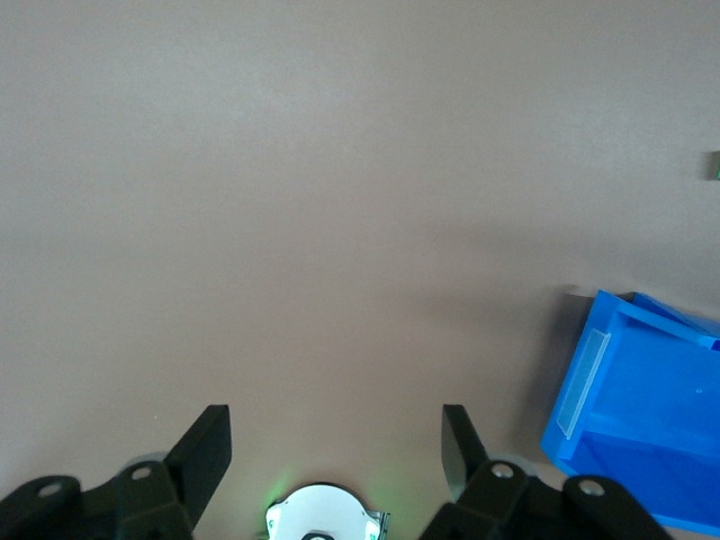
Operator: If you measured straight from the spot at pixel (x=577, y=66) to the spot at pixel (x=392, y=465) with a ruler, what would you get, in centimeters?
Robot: I'd say 61.5 centimeters.
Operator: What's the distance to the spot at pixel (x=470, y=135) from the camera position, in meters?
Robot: It's about 0.553 meters away.
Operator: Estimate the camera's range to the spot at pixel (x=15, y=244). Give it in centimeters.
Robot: Close to 62.9 centimeters.
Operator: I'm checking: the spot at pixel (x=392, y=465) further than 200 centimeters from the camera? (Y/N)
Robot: N
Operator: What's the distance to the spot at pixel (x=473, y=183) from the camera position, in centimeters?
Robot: I'd estimate 56.8 centimeters.
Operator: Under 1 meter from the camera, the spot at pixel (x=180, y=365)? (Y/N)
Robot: Y
